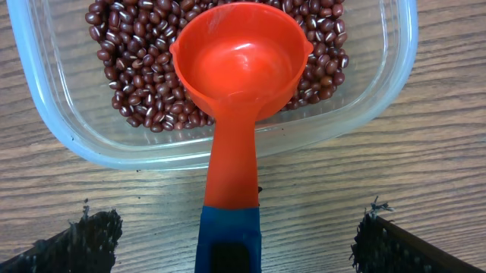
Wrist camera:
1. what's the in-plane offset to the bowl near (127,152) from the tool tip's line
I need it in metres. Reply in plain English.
0.05 m to the left and 0.02 m up in the gripper's frame.
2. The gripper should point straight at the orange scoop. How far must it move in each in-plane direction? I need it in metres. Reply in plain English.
0.00 m to the right and 0.06 m up, roughly.
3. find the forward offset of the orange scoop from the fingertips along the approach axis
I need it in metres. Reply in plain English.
The orange scoop is 0.06 m ahead.
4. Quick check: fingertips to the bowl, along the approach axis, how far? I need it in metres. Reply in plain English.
Looks like 0.02 m.
